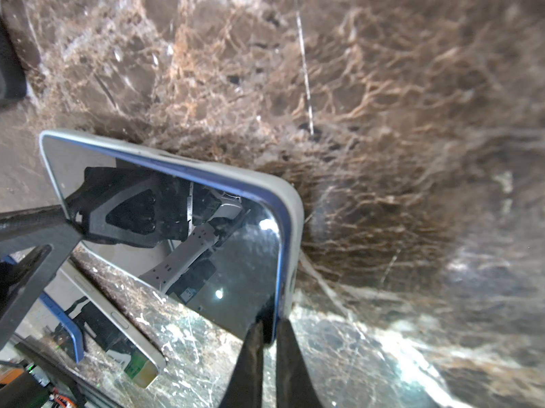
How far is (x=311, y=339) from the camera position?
108 mm

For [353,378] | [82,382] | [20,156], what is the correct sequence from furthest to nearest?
[82,382] → [20,156] → [353,378]

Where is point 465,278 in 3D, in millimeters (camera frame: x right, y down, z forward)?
(60, 22, 71)

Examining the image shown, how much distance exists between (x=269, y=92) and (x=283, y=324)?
0.079 m

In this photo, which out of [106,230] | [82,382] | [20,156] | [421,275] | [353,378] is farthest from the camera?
[82,382]

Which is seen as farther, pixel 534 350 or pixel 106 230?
pixel 106 230

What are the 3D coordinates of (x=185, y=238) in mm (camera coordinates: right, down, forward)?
(-40, 15, 106)

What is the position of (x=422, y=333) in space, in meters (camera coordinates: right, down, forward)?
(0.054, 0.044, 0.084)

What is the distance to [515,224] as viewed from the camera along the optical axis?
0.062 metres

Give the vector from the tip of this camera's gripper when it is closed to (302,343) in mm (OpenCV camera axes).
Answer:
(17, 14, 17)

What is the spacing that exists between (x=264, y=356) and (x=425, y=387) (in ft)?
0.247

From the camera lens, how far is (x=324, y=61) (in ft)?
0.216

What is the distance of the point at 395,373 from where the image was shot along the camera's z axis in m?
0.095

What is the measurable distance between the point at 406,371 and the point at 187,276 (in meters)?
0.103

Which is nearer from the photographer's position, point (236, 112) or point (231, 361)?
point (236, 112)

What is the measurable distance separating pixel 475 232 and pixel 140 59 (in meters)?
0.130

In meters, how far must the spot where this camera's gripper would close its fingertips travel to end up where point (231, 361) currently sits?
0.070

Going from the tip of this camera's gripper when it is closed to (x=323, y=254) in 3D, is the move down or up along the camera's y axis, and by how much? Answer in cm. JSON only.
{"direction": "up", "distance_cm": 3.1}

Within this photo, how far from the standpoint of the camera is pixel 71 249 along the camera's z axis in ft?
0.451

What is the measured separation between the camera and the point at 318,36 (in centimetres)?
6.4

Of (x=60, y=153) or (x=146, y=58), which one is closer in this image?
(x=146, y=58)

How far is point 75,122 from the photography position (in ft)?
0.405

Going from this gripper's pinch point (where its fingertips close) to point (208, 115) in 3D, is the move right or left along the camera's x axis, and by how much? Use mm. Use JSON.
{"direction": "left", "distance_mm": 23}

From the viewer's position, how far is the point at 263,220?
8.1 centimetres

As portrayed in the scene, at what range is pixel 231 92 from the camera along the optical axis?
81 mm

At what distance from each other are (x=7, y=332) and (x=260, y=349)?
15.8 centimetres
